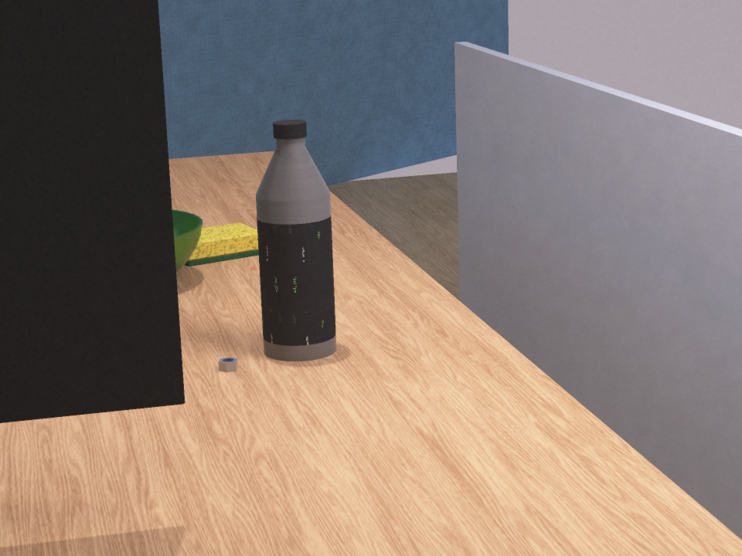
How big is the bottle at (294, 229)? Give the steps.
Physical size ≈ 21.9 cm
Endpoints: (289, 119), (300, 361)
Size in pixels = √((300 − 289)² + (361 − 119)²) = 242 px
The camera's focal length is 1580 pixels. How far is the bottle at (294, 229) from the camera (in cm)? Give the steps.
Distance from the camera = focal length × physical size / size in pixels = 1580 × 21.9 / 242 = 143.0 cm
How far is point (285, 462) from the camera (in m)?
1.191
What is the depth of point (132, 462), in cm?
120.4
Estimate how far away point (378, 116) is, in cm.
636.6
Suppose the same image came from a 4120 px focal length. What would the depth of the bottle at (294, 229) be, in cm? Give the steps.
Distance from the camera = focal length × physical size / size in pixels = 4120 × 21.9 / 242 = 372.8 cm
